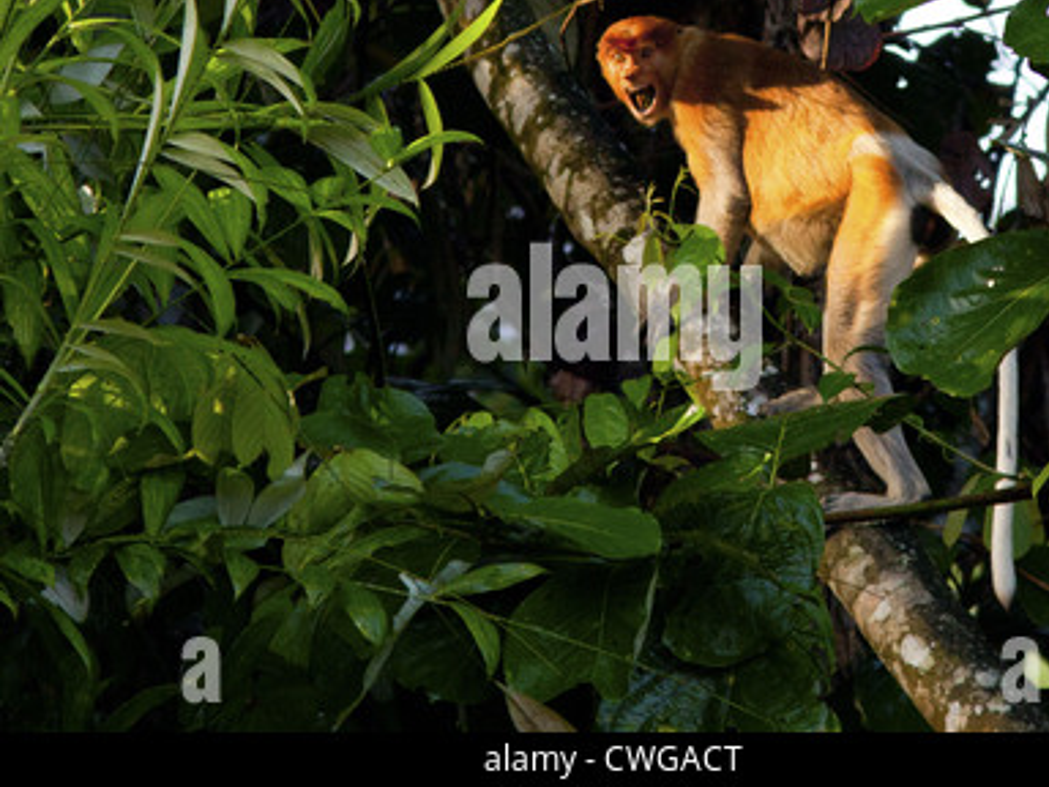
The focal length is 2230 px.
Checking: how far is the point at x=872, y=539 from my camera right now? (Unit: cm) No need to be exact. 367 centimeters or so.
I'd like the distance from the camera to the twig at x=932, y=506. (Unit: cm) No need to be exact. Approximately 321 centimeters.
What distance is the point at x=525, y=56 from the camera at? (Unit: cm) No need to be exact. It's roughly 449 centimeters from the lens.
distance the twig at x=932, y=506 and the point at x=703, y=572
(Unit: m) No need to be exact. It comes to 0.42 meters.
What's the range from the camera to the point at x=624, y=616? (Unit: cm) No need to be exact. 293 centimeters from the camera.
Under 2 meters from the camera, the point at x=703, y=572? No.
